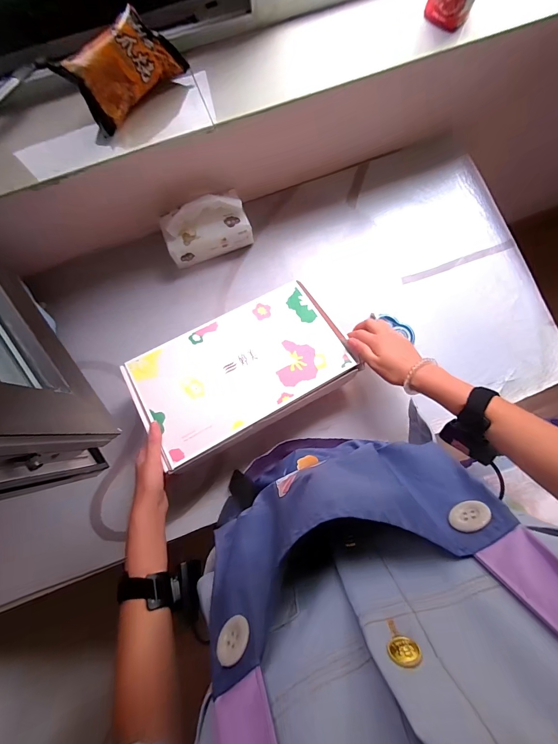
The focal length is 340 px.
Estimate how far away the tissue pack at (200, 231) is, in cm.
62.7
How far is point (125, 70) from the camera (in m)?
0.434
